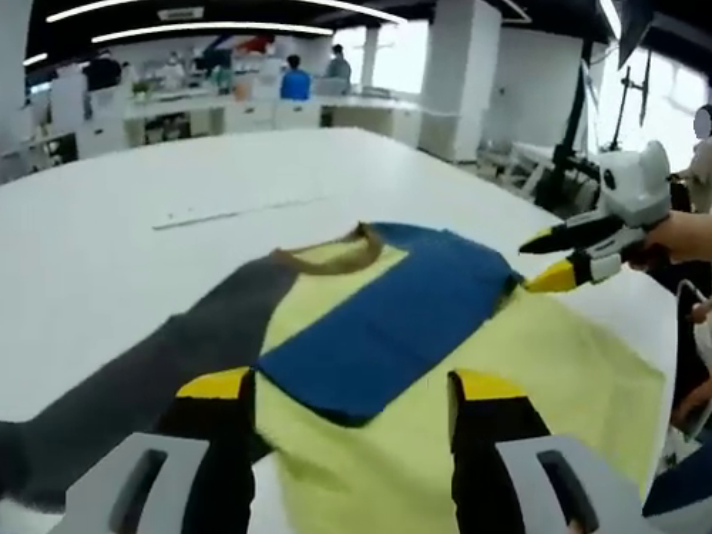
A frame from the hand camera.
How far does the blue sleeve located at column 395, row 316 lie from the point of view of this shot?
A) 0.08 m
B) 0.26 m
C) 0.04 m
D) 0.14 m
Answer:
B) 0.26 m
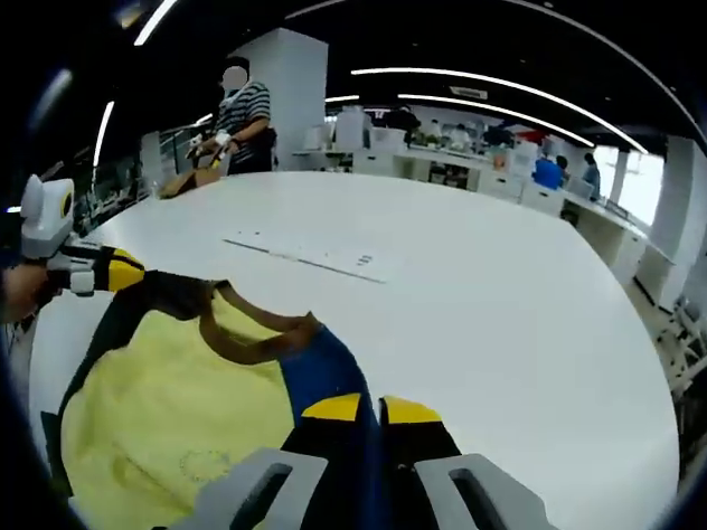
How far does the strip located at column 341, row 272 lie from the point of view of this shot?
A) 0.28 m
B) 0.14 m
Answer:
A) 0.28 m
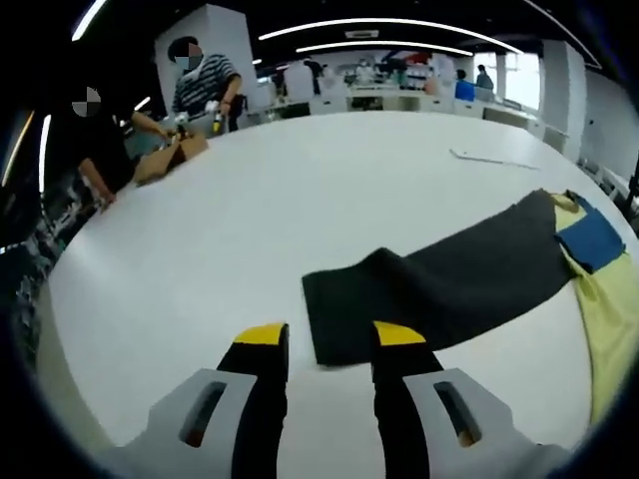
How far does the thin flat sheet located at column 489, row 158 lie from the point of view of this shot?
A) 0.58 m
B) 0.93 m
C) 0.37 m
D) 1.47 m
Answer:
C) 0.37 m
